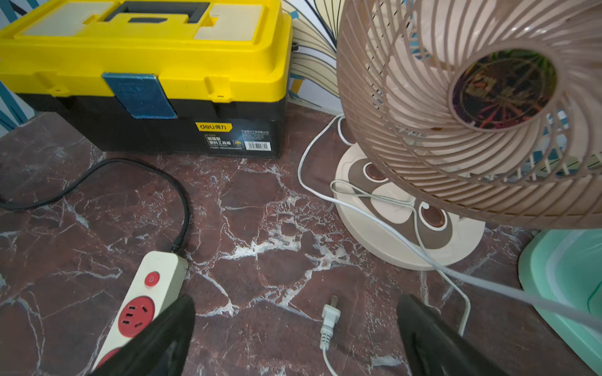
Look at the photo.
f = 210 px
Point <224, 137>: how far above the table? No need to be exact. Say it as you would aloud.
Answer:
Six centimetres
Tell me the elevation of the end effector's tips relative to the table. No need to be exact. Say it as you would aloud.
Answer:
Nineteen centimetres
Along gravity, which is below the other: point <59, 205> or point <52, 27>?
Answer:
Point <59, 205>
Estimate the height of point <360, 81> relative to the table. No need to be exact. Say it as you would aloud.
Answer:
Nineteen centimetres
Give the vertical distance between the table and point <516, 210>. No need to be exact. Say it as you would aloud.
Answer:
Fourteen centimetres
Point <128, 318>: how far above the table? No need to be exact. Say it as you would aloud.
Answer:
Three centimetres
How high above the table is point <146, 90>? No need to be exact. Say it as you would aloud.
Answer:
Fourteen centimetres
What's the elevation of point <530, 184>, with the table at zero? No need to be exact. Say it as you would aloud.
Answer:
Seventeen centimetres
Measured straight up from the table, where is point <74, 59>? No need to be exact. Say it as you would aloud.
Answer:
Seventeen centimetres
